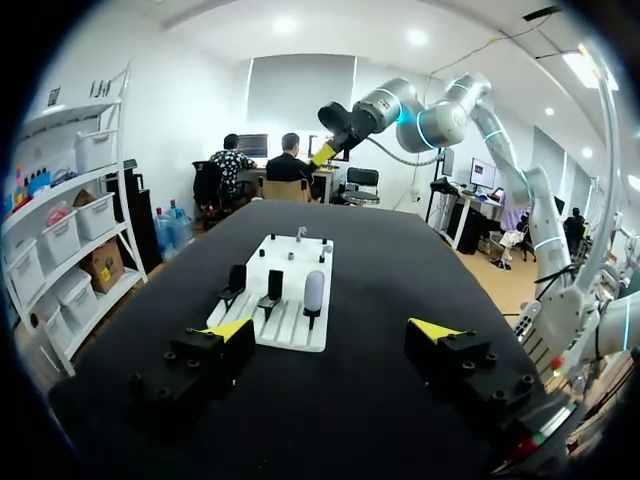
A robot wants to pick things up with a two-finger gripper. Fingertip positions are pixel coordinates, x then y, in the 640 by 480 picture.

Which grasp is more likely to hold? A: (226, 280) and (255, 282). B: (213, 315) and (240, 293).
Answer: A

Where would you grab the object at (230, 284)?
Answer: [[219, 284], [254, 292]]

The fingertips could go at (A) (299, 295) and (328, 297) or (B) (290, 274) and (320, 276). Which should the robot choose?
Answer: A

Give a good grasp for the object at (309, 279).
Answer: [[296, 297], [331, 301]]

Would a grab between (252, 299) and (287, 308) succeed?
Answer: Yes

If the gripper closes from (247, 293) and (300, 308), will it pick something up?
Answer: No

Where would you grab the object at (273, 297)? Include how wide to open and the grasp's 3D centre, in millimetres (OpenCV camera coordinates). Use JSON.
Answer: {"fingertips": [[254, 294], [293, 293]], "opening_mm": 57, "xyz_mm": [-80, 73, 291]}

